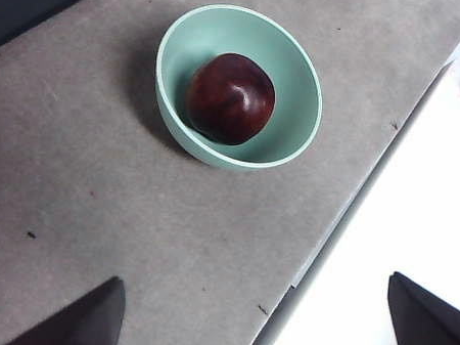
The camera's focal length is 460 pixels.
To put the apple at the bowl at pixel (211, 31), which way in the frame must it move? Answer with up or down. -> Up.
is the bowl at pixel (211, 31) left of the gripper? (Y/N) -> Y.
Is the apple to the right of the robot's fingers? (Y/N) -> N.
